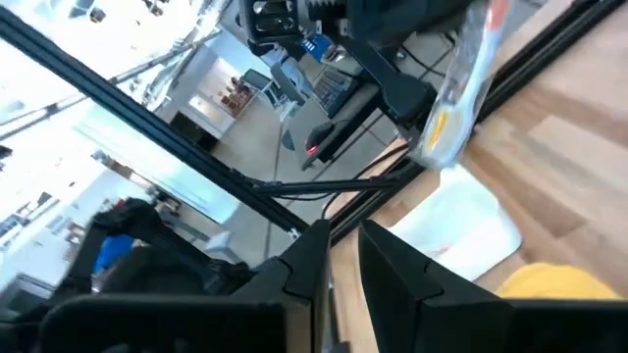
Say the depth of the spot at (585, 99). Give it in cm. Number only.
=> 46.6
How long would a straight line from the spot at (157, 75) to the spot at (99, 160) be? Give it in cm. Number only.
=> 140.3
Okay, the spot at (26, 243) versus the spot at (204, 173): which one's closer to the camera?
=> spot at (204, 173)
Is the spot at (572, 241) farther from the camera than the spot at (157, 75)? Answer yes or no.
=> No
Of the two, the spot at (408, 171) and the spot at (99, 160), which one is farther back?
=> spot at (99, 160)
distance the spot at (204, 173) and the spot at (408, 171)
Give it in cm. Number only.
=> 41.4
